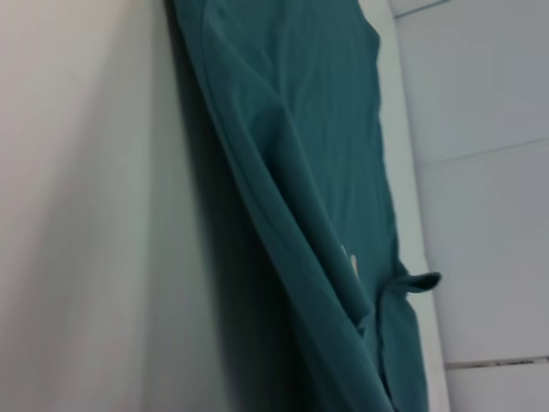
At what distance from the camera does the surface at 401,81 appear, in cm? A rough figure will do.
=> It's about 112 centimetres away.
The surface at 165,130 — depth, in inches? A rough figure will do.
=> The surface at 165,130 sits about 9 inches away.
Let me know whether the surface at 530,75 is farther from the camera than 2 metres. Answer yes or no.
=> no
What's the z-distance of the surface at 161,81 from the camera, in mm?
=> 245 millimetres from the camera.
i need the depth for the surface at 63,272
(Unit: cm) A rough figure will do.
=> Depth: 17 centimetres.
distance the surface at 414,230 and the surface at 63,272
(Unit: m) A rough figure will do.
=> It comes to 0.79 metres.
